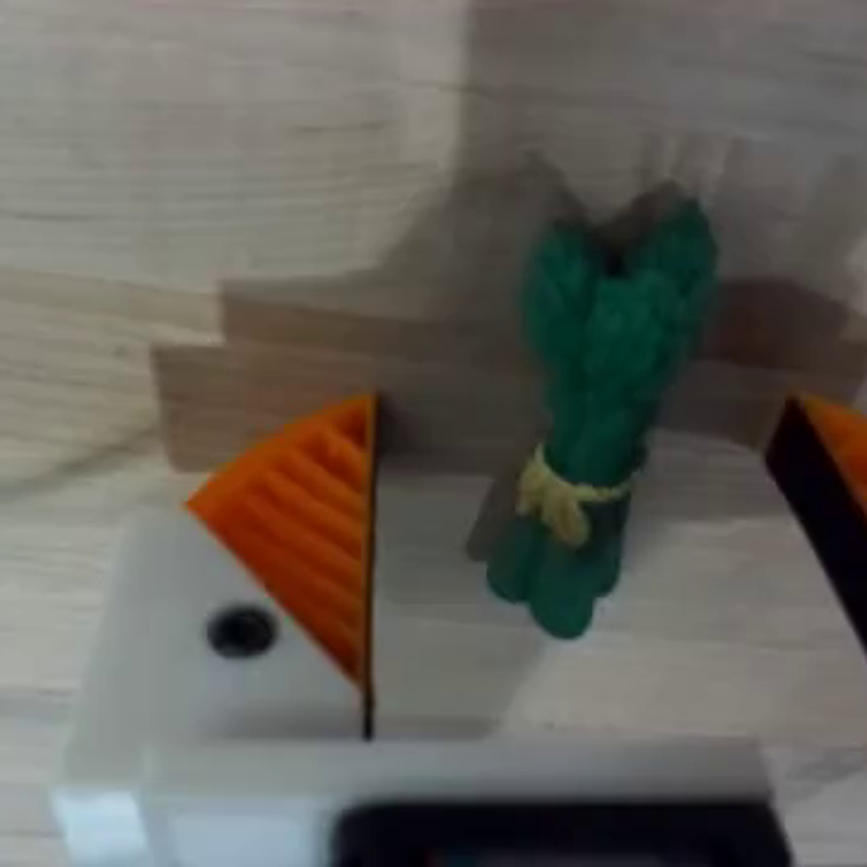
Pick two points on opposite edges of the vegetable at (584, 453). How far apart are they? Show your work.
Physical size ≈ 9.5 cm
Edges: (549, 631), (634, 204)
Size in the image = sqrt((634 - 549)^2 + (631 - 204)^2) = 435 px
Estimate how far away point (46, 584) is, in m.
0.203
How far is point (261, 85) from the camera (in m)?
0.150
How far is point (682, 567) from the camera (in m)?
0.208
